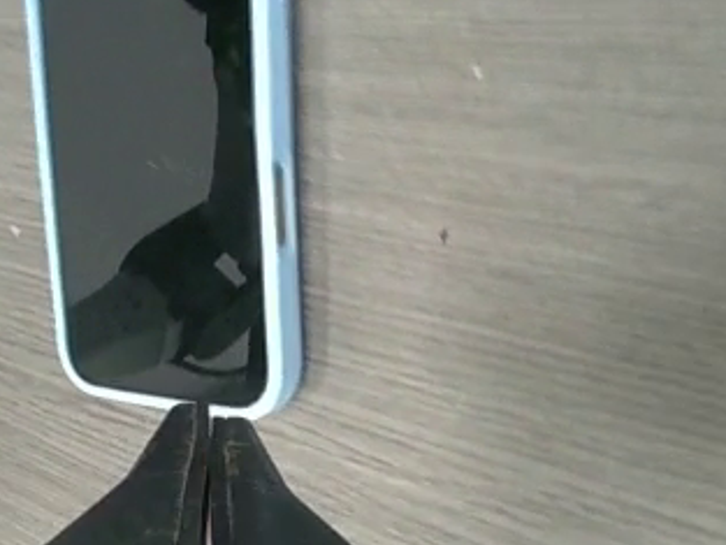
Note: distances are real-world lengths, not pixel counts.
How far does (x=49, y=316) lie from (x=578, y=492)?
0.546 feet

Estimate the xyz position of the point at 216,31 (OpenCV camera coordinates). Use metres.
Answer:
(-0.035, -0.057, 0.215)

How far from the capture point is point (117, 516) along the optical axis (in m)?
0.092

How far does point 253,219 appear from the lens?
215 mm

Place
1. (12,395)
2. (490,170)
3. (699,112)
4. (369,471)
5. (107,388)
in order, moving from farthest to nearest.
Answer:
(12,395) → (107,388) → (369,471) → (490,170) → (699,112)

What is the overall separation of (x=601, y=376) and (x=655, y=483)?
0.023 m

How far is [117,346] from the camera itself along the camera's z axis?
0.244 meters

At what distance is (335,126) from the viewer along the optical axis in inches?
8.50

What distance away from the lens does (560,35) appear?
0.188 meters

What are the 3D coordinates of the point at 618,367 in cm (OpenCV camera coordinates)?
(5.0, 1.9, 18.9)

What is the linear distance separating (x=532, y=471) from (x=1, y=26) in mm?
204

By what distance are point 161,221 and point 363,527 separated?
9.2 centimetres

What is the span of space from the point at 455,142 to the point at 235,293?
63 mm

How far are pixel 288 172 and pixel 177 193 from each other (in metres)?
0.031

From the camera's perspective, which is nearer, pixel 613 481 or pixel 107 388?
pixel 613 481

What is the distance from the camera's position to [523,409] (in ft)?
0.654

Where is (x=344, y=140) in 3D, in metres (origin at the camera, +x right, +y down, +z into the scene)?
(-0.005, -0.031, 0.215)

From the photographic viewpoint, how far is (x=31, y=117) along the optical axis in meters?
0.270

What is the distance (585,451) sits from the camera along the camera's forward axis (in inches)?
7.61

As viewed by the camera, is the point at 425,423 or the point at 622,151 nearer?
the point at 622,151

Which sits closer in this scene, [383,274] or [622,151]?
[622,151]

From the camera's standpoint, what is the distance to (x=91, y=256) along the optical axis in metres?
0.245

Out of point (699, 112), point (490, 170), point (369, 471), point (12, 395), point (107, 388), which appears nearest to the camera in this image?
point (699, 112)
